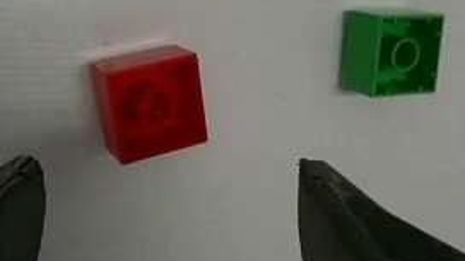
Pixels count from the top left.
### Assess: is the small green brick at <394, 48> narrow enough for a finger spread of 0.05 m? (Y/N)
Y

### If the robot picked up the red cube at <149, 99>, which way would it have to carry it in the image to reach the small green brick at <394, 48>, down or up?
Up

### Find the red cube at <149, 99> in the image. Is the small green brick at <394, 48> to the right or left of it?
Right

